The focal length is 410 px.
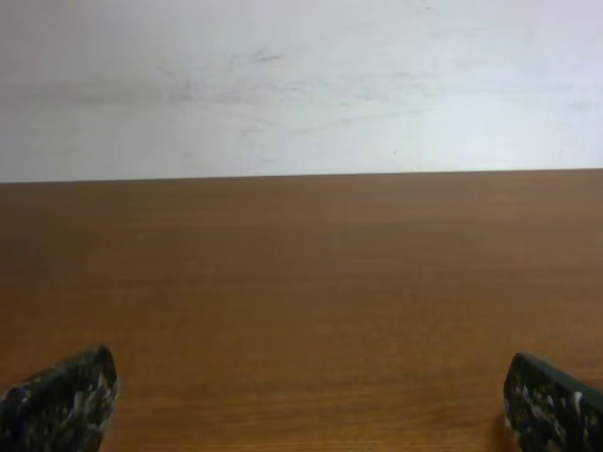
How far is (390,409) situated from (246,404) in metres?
0.099

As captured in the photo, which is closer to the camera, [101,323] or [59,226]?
[101,323]

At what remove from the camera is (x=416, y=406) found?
0.277m

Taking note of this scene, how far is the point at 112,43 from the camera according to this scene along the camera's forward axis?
546 mm

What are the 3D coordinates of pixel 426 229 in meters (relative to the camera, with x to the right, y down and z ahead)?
(0.149, 0.004, 0.480)

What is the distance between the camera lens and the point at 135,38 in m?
0.543

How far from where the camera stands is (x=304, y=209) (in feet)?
1.761

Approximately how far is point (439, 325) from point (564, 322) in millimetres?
109

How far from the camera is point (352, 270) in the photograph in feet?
1.366

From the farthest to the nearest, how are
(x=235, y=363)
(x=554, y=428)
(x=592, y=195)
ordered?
(x=592, y=195) > (x=235, y=363) > (x=554, y=428)

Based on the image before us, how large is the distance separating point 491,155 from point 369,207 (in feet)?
0.769

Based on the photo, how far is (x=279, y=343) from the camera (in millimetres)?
335

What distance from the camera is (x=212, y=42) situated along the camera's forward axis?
544mm

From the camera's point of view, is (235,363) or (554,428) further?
(235,363)

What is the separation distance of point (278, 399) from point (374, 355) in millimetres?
83

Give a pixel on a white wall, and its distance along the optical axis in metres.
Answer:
(318,75), 0.561 metres

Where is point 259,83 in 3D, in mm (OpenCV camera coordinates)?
(-58, -198, 569)

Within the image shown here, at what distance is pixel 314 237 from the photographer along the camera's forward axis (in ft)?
1.552
